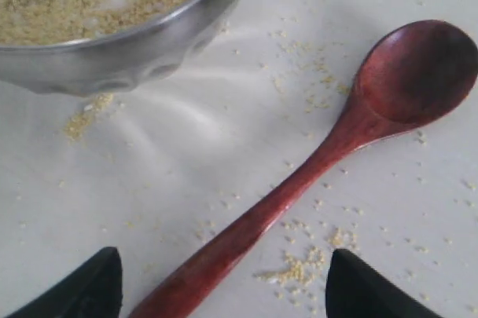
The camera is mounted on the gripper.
Exercise: find the lateral displacement from the fingertips to the spoon at (420, 71). Answer in a sentence. The off-center distance of the spoon at (420, 71) from the gripper centerline is 8.5 cm right.
Which direction, left or right, aligns the end effector with the steel bowl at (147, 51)? Answer in a sentence. In the photo, the steel bowl is found to the left of the gripper.
How far forward along the approach axis does the spoon at (420, 71) sit relative to the gripper's fingertips? Answer in a sentence. In the pointing direction, the distance still to close between the jaws and the spoon at (420, 71) is 7.4 cm.
Need the vertical delta between the gripper's pointing axis and the spoon at (420, 71) in end-effector coordinates. Answer in a sentence. In the wrist camera image, the vertical offset of the spoon at (420, 71) from the gripper's pointing line is 5.3 cm up.
What's the camera depth reading for the steel bowl? Tell me briefly. The steel bowl is at a depth of 11.6 cm.
